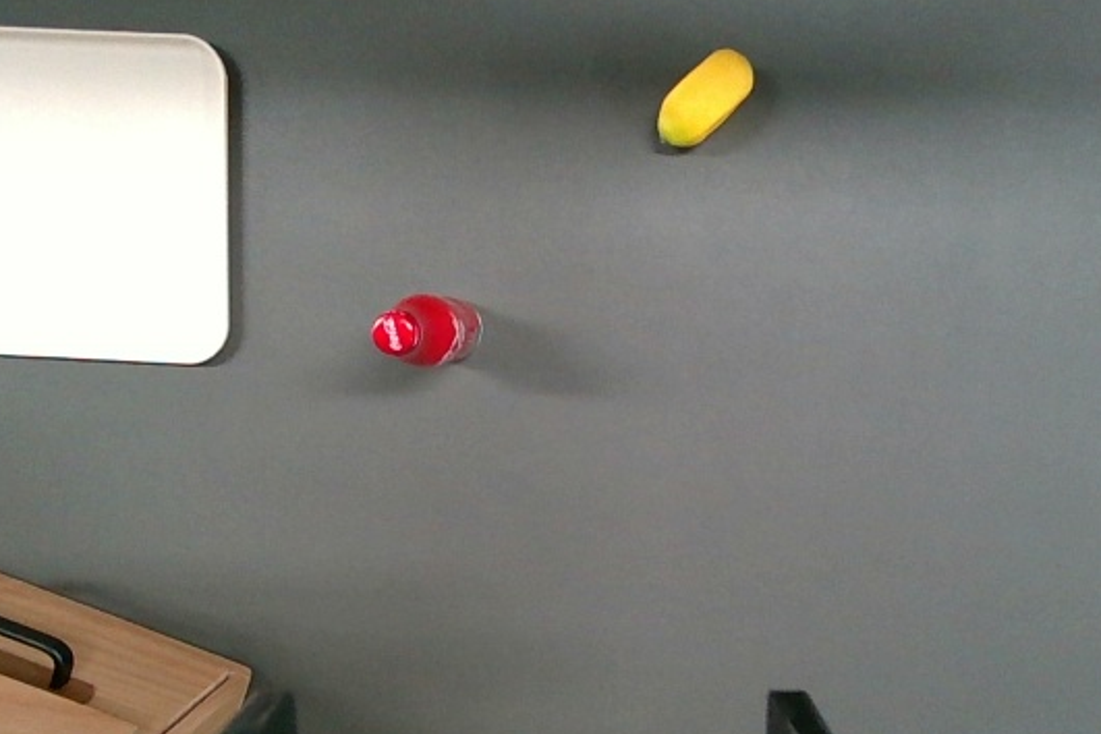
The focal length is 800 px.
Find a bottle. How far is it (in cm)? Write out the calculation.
Pixel: (428, 328)
Endpoints: (426, 295), (426, 365)
Span in pixels = 365 − 295 = 70 px
Physical span ≈ 4.8 cm
Depth = focal length × physical span ÷ span in pixels = 800 × 4.8 ÷ 70 = 54.9 cm
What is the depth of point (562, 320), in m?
0.673
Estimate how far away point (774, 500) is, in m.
0.689
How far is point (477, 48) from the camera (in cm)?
64.6
